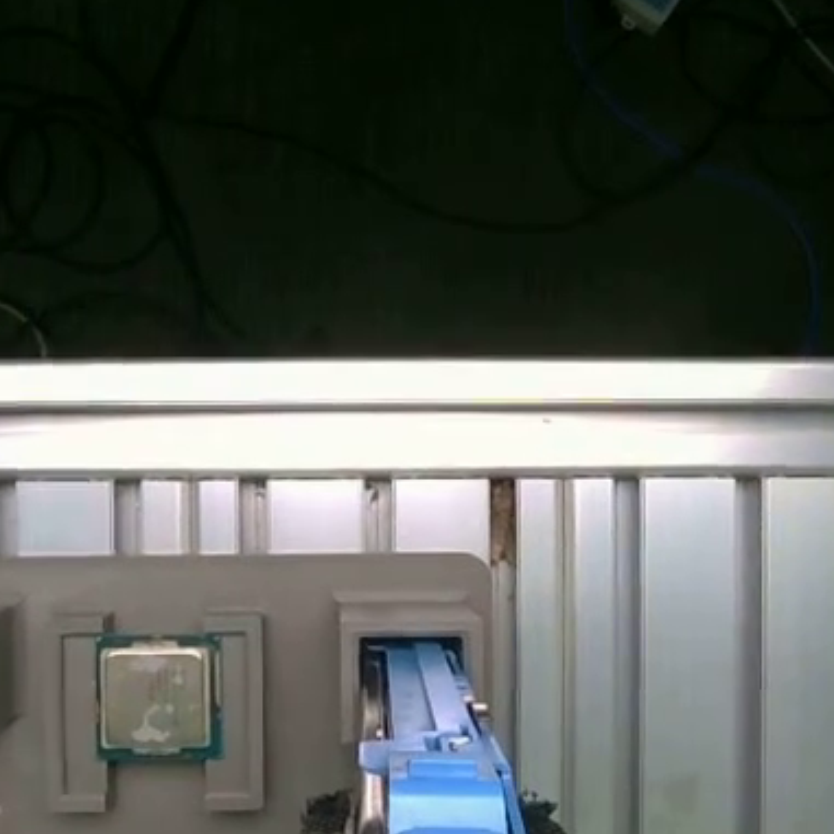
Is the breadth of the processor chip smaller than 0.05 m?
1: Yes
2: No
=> 1
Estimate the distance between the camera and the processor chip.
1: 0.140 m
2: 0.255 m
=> 2
